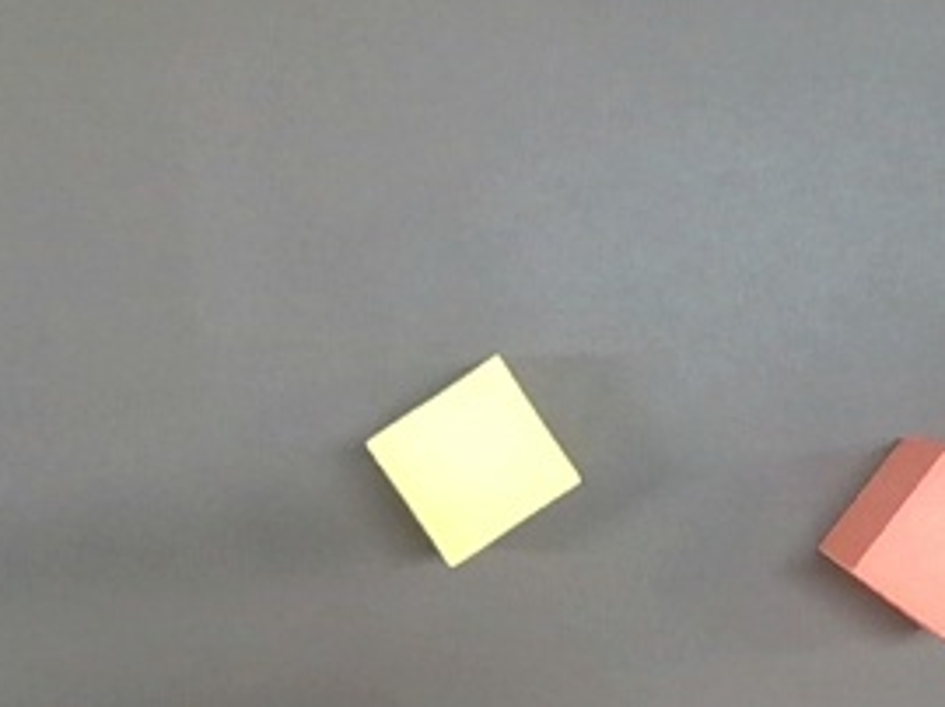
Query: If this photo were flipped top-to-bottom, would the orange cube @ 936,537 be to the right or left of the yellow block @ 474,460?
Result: Right.
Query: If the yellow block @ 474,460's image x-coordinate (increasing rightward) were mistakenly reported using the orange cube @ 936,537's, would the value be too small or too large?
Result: Too large.
